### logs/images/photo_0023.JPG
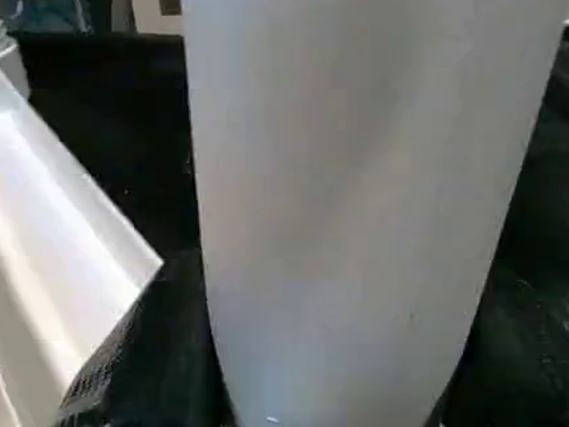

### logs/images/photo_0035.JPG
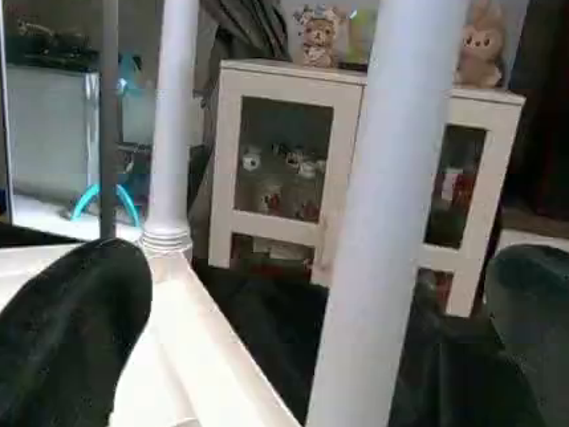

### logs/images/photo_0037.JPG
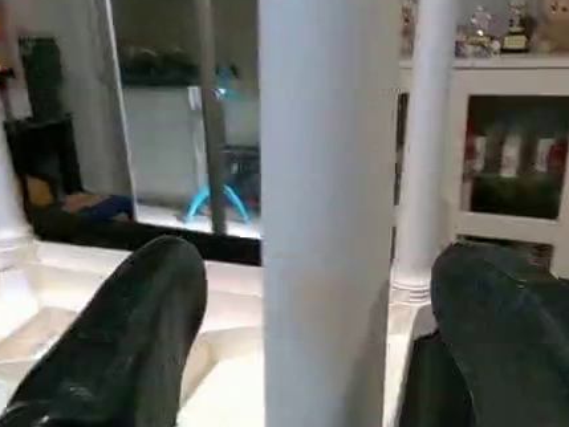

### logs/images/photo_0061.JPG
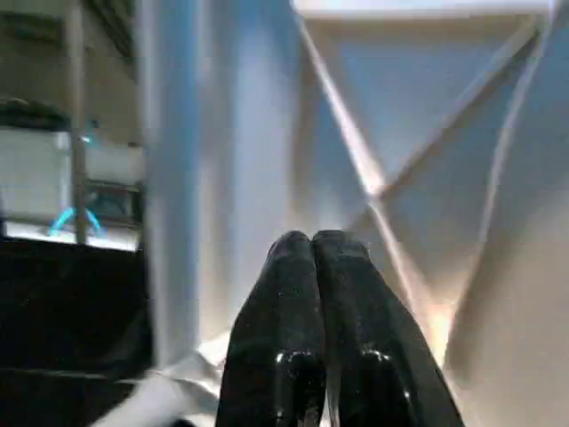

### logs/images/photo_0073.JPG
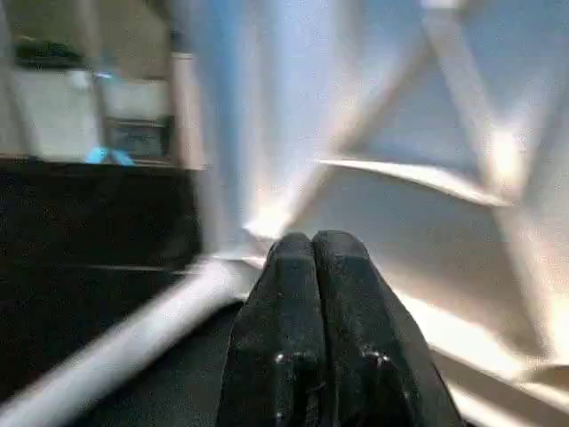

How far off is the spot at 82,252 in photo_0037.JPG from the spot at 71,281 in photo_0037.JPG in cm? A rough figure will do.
6 cm
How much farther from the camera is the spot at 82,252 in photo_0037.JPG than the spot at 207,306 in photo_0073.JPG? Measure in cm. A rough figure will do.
25 cm
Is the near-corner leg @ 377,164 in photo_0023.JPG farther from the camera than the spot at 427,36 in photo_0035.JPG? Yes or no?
no
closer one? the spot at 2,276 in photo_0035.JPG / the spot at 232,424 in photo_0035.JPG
the spot at 232,424 in photo_0035.JPG
